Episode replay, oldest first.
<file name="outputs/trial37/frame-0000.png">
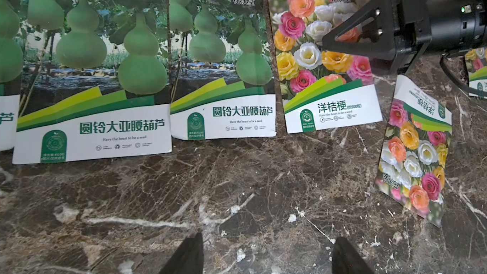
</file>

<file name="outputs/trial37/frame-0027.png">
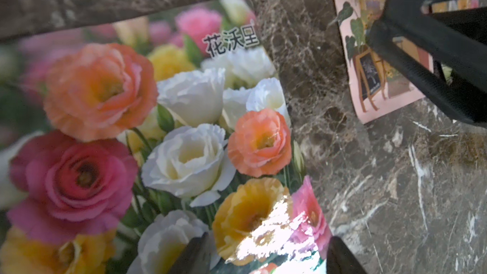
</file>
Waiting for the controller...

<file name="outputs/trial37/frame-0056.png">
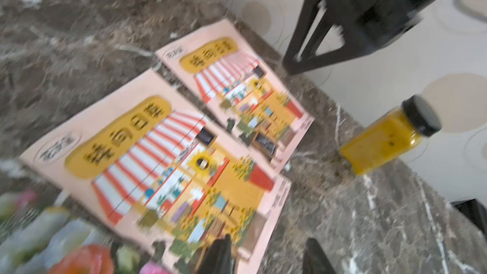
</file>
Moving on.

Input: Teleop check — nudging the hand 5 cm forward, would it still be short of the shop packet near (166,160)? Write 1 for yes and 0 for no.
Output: 1
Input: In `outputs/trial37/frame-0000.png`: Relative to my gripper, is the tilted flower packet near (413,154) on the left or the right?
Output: right
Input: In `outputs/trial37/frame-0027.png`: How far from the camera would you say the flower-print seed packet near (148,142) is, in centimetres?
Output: 8.9 cm
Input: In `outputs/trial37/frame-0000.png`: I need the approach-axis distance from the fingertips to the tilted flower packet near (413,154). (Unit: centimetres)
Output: 21.1 cm
